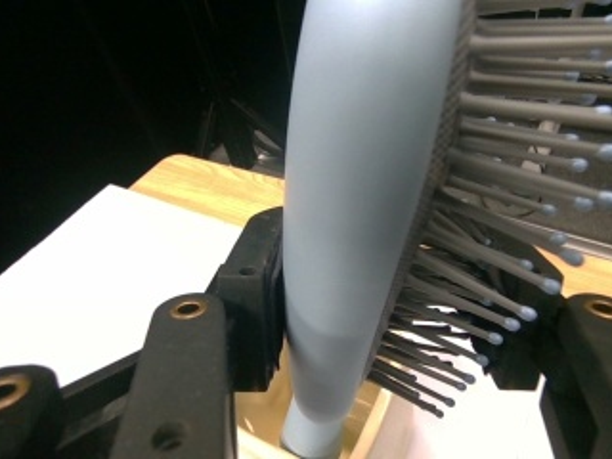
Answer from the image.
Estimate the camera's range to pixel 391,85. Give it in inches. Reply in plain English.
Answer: Roughly 1.9 in.
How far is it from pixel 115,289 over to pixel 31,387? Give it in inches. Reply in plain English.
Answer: 15.3 in or so.
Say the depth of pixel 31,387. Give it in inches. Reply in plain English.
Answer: I'd say 2.4 in.
